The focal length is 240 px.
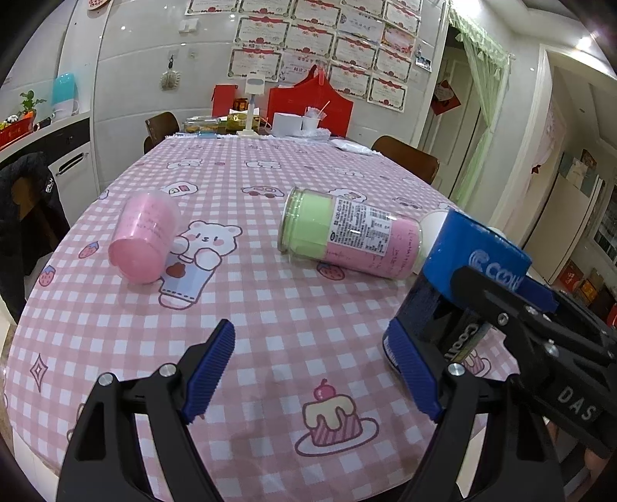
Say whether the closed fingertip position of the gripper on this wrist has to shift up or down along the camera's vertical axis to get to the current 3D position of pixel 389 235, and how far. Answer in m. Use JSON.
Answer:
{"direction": "up", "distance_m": 0.055}

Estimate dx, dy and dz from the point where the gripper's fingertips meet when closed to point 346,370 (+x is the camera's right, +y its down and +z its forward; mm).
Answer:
(26, 47, 27)

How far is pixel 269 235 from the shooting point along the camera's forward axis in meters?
0.276

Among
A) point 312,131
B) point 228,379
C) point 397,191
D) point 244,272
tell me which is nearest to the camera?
point 228,379

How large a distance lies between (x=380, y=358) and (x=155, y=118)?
100.6 centimetres

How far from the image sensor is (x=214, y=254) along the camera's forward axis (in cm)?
23.0

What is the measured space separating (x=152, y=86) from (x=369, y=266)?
1.420 metres

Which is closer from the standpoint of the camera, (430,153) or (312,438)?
(312,438)

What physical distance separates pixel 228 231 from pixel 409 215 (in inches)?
12.91

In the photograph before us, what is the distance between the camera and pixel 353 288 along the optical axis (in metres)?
0.230

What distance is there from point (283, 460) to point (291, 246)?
170 mm

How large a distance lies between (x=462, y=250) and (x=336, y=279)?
0.142 meters

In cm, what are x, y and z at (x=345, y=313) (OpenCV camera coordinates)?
(3.1, 4.8, 20.3)

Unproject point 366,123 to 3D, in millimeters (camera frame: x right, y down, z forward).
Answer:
(357, -848, 1306)

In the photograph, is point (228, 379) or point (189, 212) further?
point (189, 212)

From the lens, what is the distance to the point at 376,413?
132mm

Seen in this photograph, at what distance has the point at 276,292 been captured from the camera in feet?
0.683

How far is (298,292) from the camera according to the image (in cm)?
21.2

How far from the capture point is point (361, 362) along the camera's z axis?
0.544 ft

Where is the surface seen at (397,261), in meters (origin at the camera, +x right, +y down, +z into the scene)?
(0.077, 0.003, 0.201)

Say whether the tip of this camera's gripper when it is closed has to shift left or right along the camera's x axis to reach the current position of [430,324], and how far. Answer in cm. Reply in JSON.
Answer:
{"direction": "right", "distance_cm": 7.2}

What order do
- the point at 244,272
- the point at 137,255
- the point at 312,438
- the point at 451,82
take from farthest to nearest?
the point at 451,82, the point at 244,272, the point at 137,255, the point at 312,438

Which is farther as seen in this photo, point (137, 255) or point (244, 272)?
point (244, 272)

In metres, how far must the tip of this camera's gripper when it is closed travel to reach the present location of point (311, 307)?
0.071

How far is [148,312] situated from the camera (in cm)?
15.7

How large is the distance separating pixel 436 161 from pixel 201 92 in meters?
1.200

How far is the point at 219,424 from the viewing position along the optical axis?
109mm
